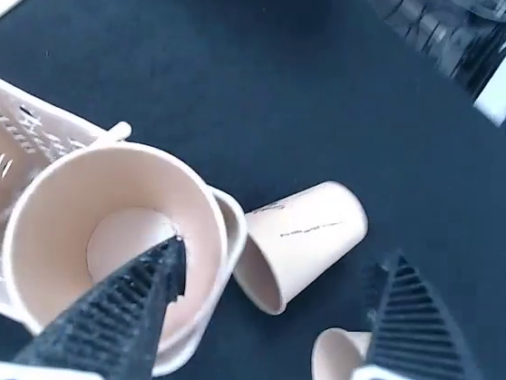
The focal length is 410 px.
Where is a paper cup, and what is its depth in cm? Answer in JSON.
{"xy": [303, 232], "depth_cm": 27.0}
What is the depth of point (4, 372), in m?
0.08
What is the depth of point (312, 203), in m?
0.29
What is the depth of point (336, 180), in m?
0.35
